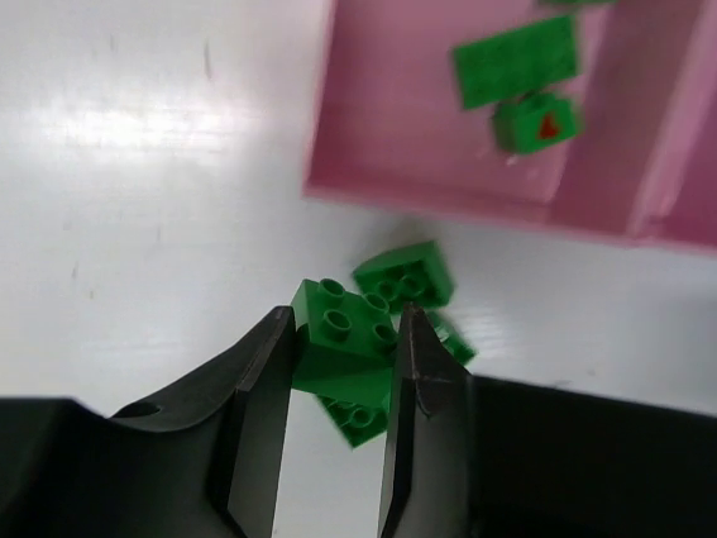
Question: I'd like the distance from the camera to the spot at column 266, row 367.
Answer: 10.5 centimetres

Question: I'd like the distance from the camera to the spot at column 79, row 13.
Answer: 21.8 centimetres

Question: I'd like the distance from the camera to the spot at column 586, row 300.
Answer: 29.9 centimetres

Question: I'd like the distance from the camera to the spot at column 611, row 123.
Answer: 24.7 centimetres

